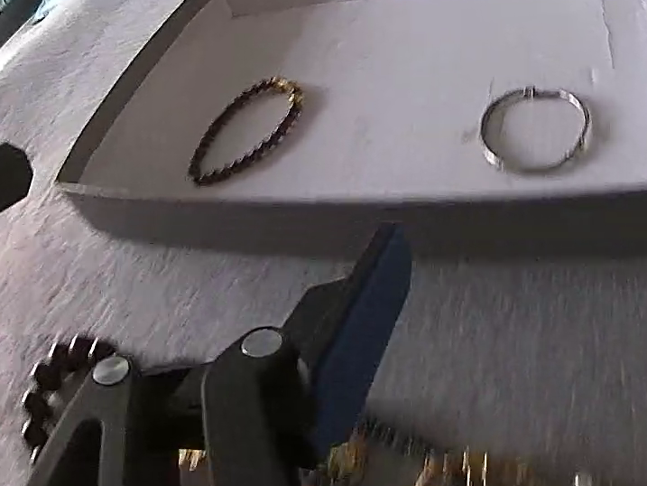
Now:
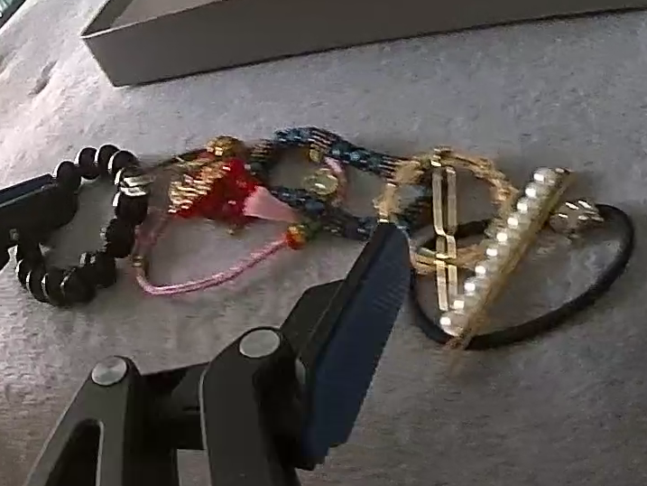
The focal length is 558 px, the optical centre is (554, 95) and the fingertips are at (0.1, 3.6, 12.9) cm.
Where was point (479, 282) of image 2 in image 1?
out of view
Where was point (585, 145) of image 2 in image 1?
[625, 447]
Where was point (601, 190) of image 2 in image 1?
out of view
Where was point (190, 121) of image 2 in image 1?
[181, 316]
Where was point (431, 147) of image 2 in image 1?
[459, 435]
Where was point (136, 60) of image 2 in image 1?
[112, 220]
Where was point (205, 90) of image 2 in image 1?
[195, 276]
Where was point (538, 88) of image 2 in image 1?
[575, 361]
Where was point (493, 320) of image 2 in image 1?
out of view
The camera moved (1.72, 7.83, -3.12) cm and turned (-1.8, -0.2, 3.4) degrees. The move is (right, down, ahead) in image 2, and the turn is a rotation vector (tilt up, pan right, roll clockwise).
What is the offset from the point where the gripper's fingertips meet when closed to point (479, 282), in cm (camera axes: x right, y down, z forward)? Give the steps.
Match in image 1: out of view, so can't triangulate
Depth ≈ 13.1 cm
Right of the camera ≈ -1.8 cm
Down from the camera ≈ 4.6 cm
From the fingertips = (right, down, depth) − fingertips = (-1.8, 4.6, 13.1) − (0.1, 3.6, 12.9) = (-1.9, 1.0, 0.2) cm
Is that point where the fingertips would close? yes
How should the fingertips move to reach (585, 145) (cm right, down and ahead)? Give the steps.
Match in image 1: (625, 447)
Lens distortion: too large to triangulate
Depth ≈ 16.7 cm
Right of the camera = (x − centre x) × depth / focal length = (585 − 554) × 16.7 / 558 = 0.9 cm
Down from the camera = (y − centre y) × depth / focal length = (145 − 95) × 16.7 / 558 = 1.5 cm
From the fingertips = (right, down, depth) − fingertips = (0.9, 1.5, 16.7) − (0.1, 3.6, 12.9) = (0.8, -2.1, 3.8) cm
Is that point where the fingertips would close? no
